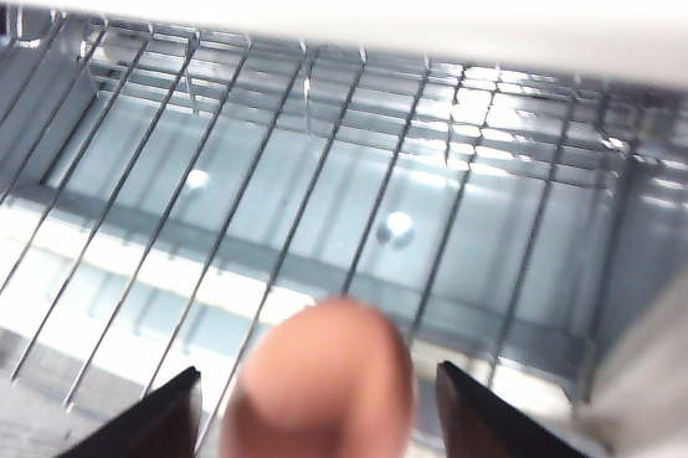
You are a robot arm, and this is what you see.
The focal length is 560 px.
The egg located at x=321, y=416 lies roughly 1.4 cm from the fingertips.
